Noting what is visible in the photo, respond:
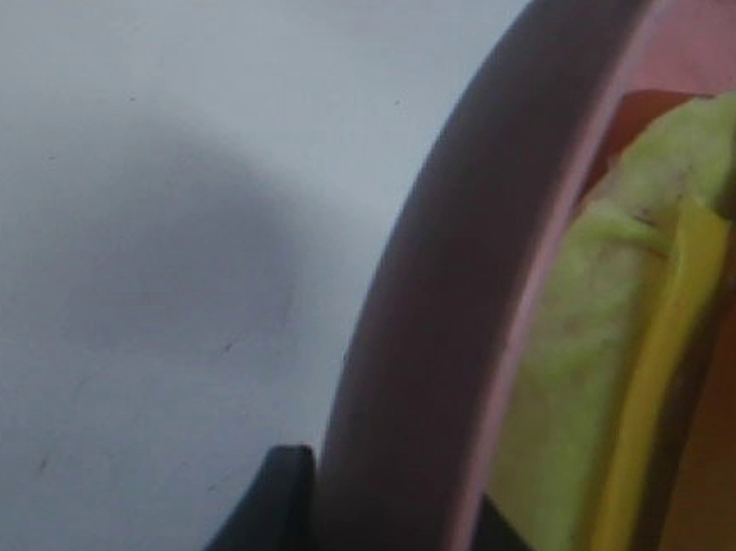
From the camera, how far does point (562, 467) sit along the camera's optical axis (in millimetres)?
116

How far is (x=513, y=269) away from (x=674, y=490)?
0.205 feet

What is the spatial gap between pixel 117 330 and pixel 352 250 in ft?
0.404

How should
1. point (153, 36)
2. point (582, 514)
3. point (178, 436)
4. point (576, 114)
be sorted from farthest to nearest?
1. point (178, 436)
2. point (153, 36)
3. point (582, 514)
4. point (576, 114)

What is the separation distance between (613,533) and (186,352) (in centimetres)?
22.0

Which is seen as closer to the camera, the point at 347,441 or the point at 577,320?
the point at 347,441

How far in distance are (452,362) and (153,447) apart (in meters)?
0.255

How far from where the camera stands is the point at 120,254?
280 mm

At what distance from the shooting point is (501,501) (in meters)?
0.115

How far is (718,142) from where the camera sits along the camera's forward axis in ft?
0.424

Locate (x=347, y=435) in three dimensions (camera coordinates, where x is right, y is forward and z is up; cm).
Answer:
(-0.2, 8.3, -1.6)

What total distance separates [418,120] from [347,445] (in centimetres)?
32.3

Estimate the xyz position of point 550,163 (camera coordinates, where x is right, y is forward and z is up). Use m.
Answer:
(0.016, 0.076, 0.010)

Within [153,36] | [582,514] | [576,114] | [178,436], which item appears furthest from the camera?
[178,436]

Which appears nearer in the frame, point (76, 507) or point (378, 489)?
point (378, 489)

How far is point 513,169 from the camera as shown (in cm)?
7.9

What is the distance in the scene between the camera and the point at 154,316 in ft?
0.972

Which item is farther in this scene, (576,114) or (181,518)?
(181,518)

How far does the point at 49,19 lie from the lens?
24.5 centimetres

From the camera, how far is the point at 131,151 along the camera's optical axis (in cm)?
27.5

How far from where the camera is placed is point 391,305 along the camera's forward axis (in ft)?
0.270

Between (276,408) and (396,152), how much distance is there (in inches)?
5.00

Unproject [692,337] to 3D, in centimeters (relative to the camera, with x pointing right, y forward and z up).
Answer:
(4.6, 12.2, -0.9)
